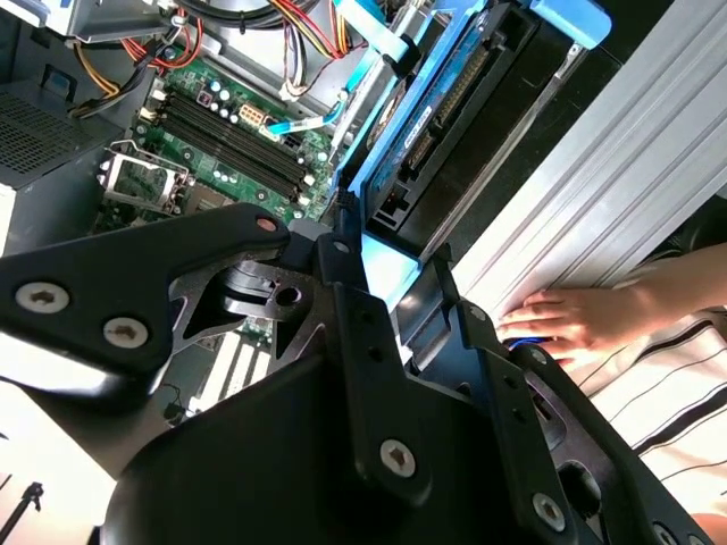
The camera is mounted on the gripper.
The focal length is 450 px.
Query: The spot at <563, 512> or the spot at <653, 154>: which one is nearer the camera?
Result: spot at <563, 512>
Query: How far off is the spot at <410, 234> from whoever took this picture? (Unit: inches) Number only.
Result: 6.0
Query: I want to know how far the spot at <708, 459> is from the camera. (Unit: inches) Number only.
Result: 21.2
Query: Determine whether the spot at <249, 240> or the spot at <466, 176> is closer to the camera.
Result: spot at <249, 240>
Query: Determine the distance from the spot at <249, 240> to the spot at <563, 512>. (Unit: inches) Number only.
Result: 3.0
